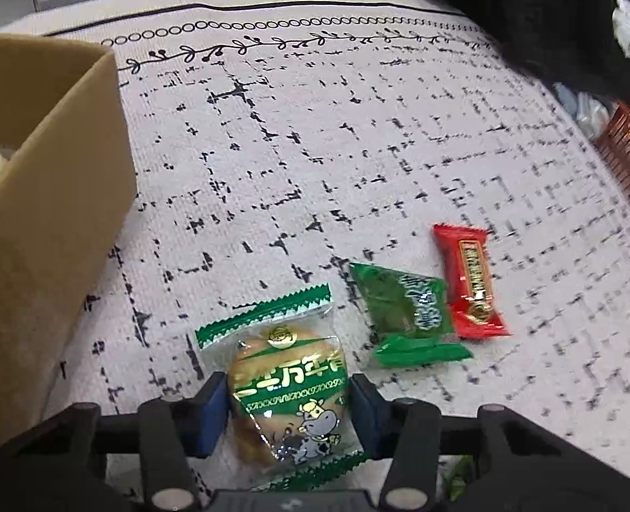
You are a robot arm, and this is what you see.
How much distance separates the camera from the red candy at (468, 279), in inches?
It's 7.7 in away.

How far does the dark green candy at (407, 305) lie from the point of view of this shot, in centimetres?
Around 16.0 cm.

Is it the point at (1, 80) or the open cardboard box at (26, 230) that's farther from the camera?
The point at (1, 80) is further.

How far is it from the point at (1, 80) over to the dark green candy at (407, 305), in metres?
~0.189 m

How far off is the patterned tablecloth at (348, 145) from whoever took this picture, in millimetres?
Looks like 234 mm.

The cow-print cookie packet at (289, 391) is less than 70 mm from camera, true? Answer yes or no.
no

